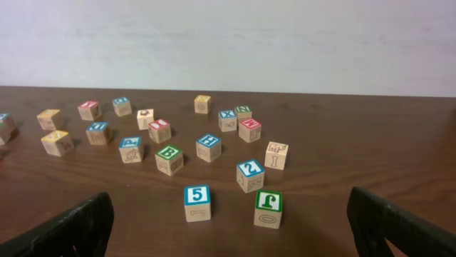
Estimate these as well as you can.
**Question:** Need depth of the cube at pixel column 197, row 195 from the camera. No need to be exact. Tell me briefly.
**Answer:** The cube at pixel column 197, row 195 lies at roughly 28 cm from the camera.

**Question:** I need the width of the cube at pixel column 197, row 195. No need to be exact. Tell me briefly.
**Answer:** The width across the cube at pixel column 197, row 195 works out to 3 cm.

